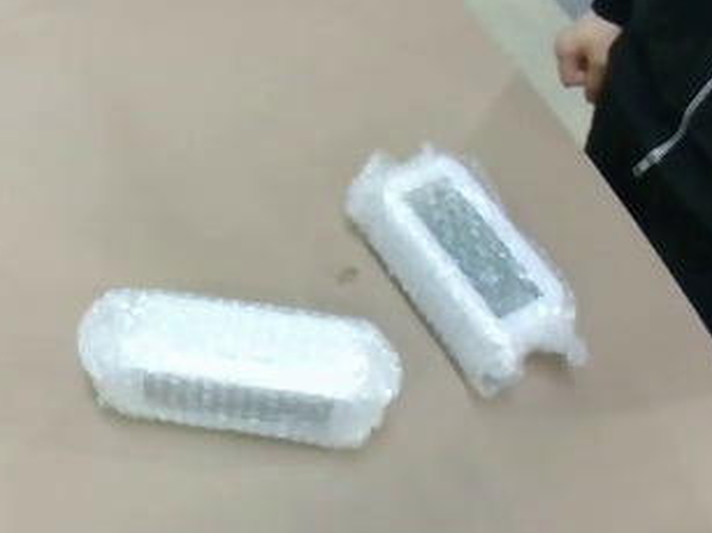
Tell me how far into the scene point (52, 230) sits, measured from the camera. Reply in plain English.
Looking through the camera, point (52, 230) is about 0.561 m away.

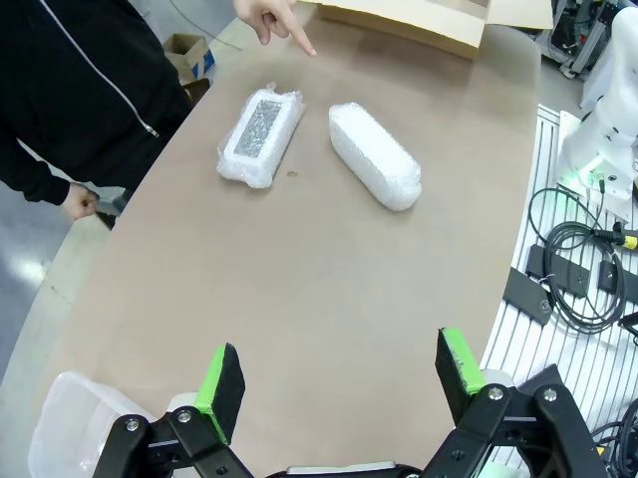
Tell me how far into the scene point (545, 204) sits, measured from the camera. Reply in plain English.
Looking through the camera, point (545, 204) is about 0.657 m away.

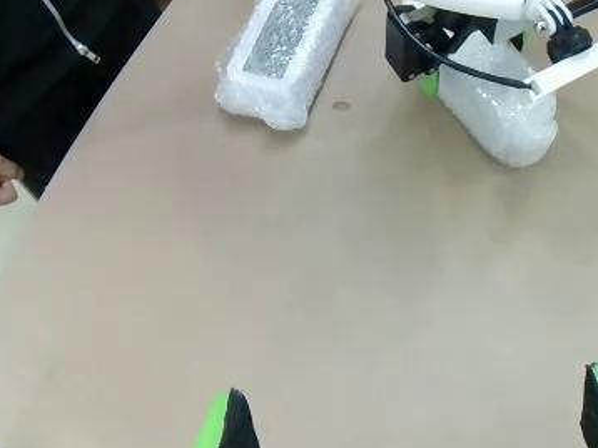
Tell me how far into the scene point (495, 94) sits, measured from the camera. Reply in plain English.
Looking through the camera, point (495, 94) is about 0.435 m away.

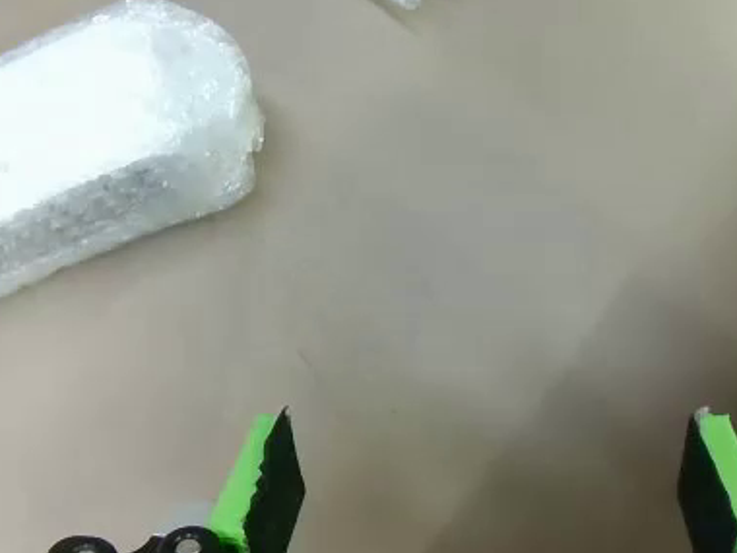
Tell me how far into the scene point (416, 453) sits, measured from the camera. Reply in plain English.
Looking through the camera, point (416, 453) is about 0.248 m away.

